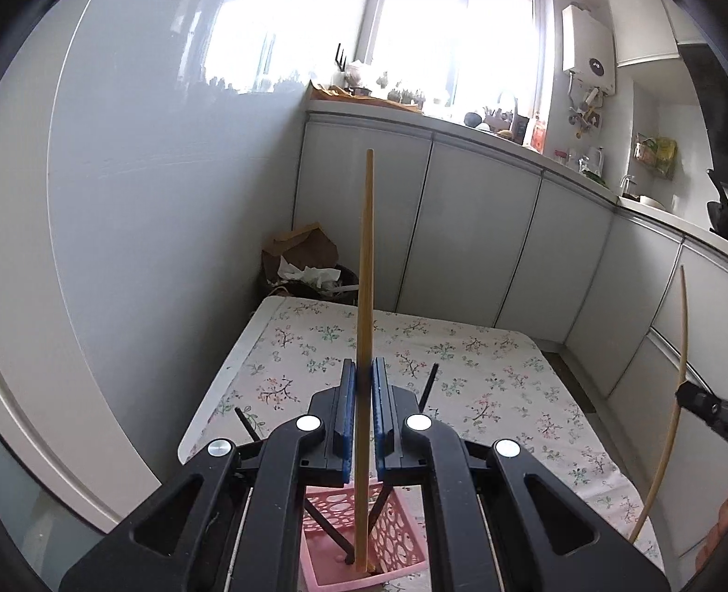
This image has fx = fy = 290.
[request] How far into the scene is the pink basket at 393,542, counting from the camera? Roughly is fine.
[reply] approximately 0.15 m
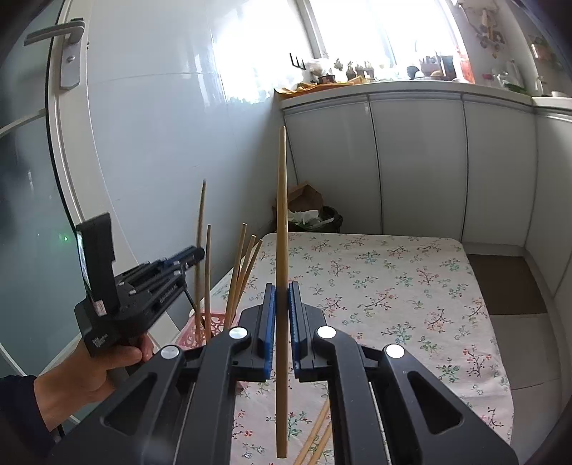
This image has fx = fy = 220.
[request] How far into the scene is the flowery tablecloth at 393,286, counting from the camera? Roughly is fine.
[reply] approximately 0.39 m
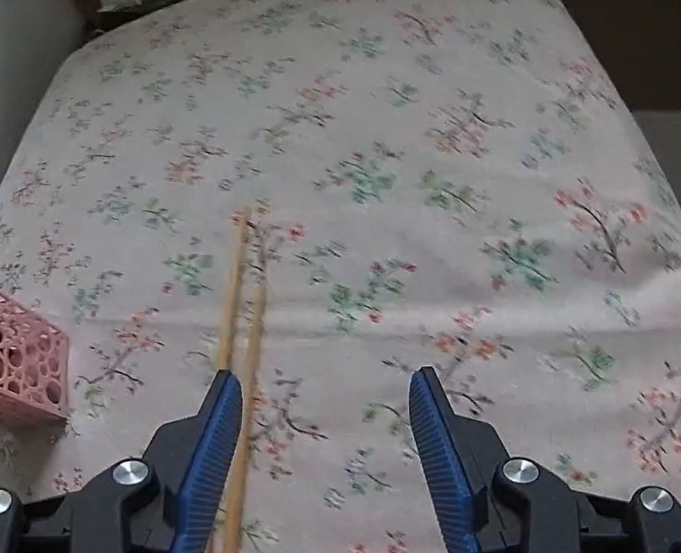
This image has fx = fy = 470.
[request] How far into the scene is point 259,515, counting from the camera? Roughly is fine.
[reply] approximately 0.22 m
